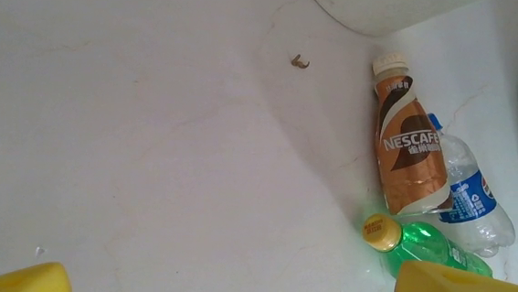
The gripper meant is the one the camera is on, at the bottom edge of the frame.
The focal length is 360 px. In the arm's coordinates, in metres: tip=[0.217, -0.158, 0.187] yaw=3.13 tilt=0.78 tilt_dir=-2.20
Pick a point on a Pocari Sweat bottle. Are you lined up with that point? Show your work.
Pocari Sweat bottle: at (480, 225)
Where the gripper would land, going straight down: (105, 236)
Gap right in the image ≈ 0.356 m
Gap up in the image ≈ -0.005 m, after correcting for the viewing angle (in raw pixels, the point is above the landing spot)
Image right, in the arm's axes = (cos(yaw), sin(yaw)) = (cos(3.13), sin(3.13)) = (-1.000, 0.012)
Image up, in the arm's axes = (-sin(yaw), cos(yaw)) = (-0.012, -1.000)
Move = gap right × image right + gap up × image up = 0.356 × (-1.000, 0.012) + (-0.005) × (-0.012, -1.000) = (-0.356, 0.009) m
New position = tip + move = (0.217, -0.158) + (-0.356, 0.009) = (-0.139, -0.149) m
Length of the move = √((-0.356)² + 0.009²) = 0.356 m
Lined up (within 0.02 m)? 0.356 ≥ 0.02, so no
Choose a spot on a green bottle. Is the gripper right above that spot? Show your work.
Green bottle: at (417, 241)
Where the gripper would land, going straight down: (105, 236)
Gap right in the image ≈ 0.258 m
Gap up in the image ≈ -0.014 m
Image right, in the arm's axes = (cos(yaw), sin(yaw)) = (cos(3.13), sin(3.13)) = (-1.000, 0.012)
Image up, in the arm's axes = (-sin(yaw), cos(yaw)) = (-0.012, -1.000)
Move = gap right × image right + gap up × image up = 0.258 × (-1.000, 0.012) + (-0.014) × (-0.012, -1.000) = (-0.258, 0.017) m
New position = tip + move = (0.217, -0.158) + (-0.258, 0.017) = (-0.041, -0.141) m
Length of the move = √((-0.258)² + 0.017²) = 0.259 m
Lined up (within 0.02 m)? 0.259 ≥ 0.02, so no
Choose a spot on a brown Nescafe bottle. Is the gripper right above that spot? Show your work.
Brown Nescafe bottle: at (413, 170)
Where the gripper would land, going straight down: (105, 236)
Gap right in the image ≈ 0.254 m
Gap up in the image ≈ 0.048 m
Image right, in the arm's axes = (cos(yaw), sin(yaw)) = (cos(3.13), sin(3.13)) = (-1.000, 0.012)
Image up, in the arm's axes = (-sin(yaw), cos(yaw)) = (-0.012, -1.000)
Move = gap right × image right + gap up × image up = 0.254 × (-1.000, 0.012) + 0.048 × (-0.012, -1.000) = (-0.255, -0.045) m
New position = tip + move = (0.217, -0.158) + (-0.255, -0.045) = (-0.038, -0.203) m
Length of the move = √((-0.255)² + (-0.045)²) = 0.259 m
Lined up (within 0.02 m)? 0.259 ≥ 0.02, so no
